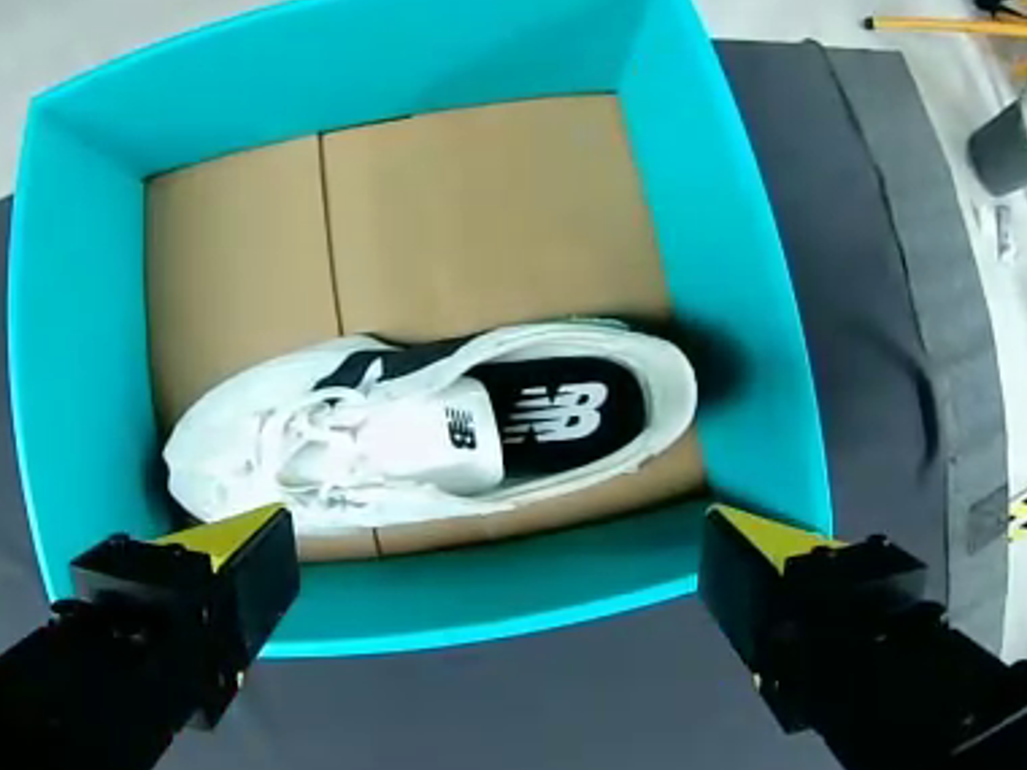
- Which half of the frame is the better place to drop a tool that must not touch the shoe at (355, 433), left or right? Return JSON.
- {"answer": "right"}
- Relative to the shoe, is steering to the left a move toward or away from it? Return JSON.
- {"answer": "toward"}
- A scan reads the image's pixels row by row starting from the bottom. Which does it reach first, the teal shoebox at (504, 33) or the shoe? Return JSON.
- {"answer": "the shoe"}
- In top-left-origin pixel coordinates, is the y of the shoe minus the y of the teal shoebox negative or positive? Return JSON.
- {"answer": "positive"}
